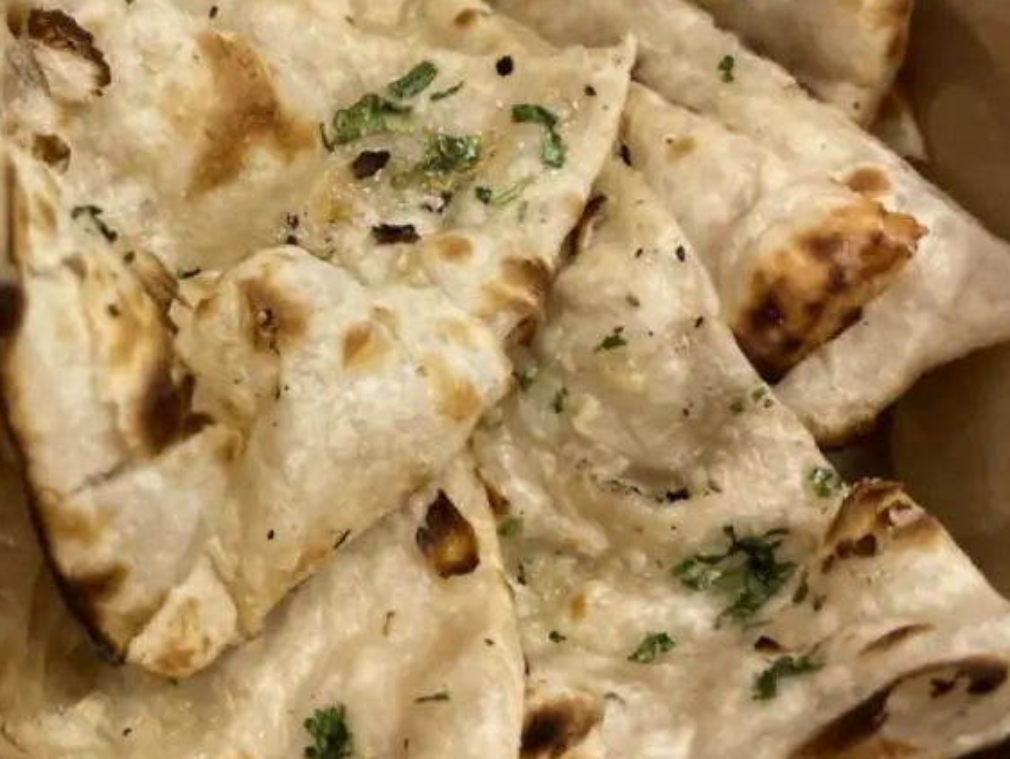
- the chopped green herb garnish @ 739,572 width across: 1.5 cm
- measured distance the naan bread @ 268,103 to the chopped green herb garnish @ 739,572: 11.6 cm
